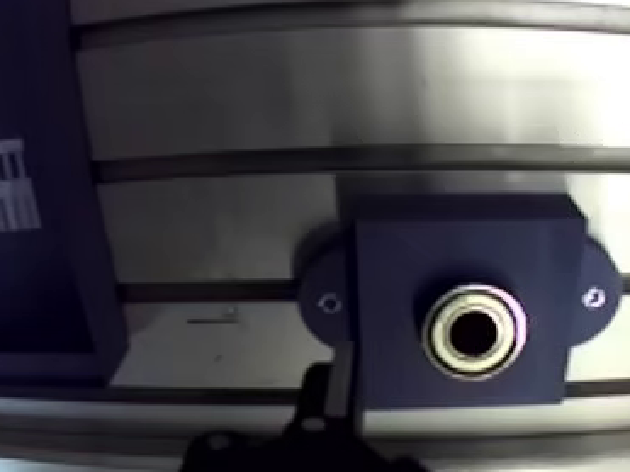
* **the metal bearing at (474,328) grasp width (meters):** 0.035
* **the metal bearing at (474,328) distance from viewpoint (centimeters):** 21.6
